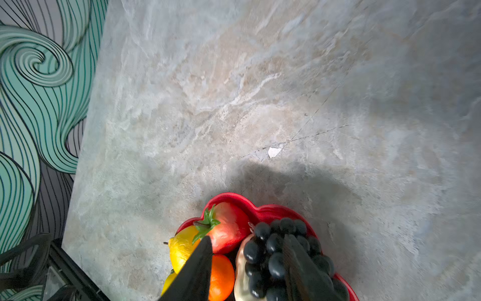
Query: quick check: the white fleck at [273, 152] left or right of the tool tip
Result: right
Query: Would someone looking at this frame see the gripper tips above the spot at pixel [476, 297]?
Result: yes
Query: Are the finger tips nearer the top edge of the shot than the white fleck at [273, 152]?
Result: no
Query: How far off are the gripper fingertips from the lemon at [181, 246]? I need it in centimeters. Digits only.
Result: 15.4
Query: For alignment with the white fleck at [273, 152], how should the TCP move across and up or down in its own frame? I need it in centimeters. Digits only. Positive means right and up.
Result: 4.1, -3.0
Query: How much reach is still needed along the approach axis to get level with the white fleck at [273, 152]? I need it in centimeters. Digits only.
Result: 16.5
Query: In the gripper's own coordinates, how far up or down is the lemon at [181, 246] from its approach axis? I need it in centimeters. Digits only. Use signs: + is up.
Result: -10.7
